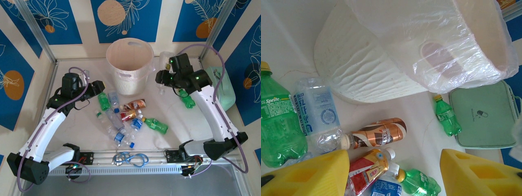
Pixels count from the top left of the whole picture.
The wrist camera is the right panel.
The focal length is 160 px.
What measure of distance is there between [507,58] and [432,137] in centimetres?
37.9

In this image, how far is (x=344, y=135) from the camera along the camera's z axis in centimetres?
32.7

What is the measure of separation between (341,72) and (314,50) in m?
0.119

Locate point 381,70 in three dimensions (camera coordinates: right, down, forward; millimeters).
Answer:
(-15, -39, 229)

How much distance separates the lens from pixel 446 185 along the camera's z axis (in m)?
0.085

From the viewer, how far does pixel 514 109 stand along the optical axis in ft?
1.800

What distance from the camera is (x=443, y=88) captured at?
202mm

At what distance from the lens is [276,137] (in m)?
0.225

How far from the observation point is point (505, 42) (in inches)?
11.06

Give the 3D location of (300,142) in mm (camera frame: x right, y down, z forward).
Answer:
(-140, 70, 246)

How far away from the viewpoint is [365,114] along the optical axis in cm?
40.1

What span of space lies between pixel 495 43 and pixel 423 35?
210 mm

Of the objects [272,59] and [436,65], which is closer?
[436,65]

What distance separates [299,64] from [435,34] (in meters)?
0.284

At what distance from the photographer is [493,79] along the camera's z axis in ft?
0.664

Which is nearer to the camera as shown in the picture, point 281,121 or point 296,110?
point 281,121

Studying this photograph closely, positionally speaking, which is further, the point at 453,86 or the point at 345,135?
the point at 345,135
